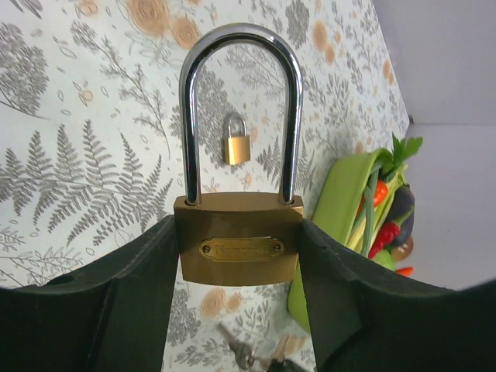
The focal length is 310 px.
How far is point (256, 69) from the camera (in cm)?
36.8
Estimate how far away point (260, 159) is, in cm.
40.4
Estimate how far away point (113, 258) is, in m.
0.093
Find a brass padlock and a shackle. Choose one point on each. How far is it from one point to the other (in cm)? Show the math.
Brass padlock: at (238, 236), depth ≈ 13.5 cm
Shackle: at (226, 35), depth ≈ 10.2 cm
Difference across the image ≈ 7.3 cm
Depth difference = 13.5 - 10.2 = 3.3 cm
Distance = √(difference across the image² + depth difference²) = √(7.3² + 3.3²) = 8.0 cm
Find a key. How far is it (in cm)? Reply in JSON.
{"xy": [243, 353], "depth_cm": 44.3}
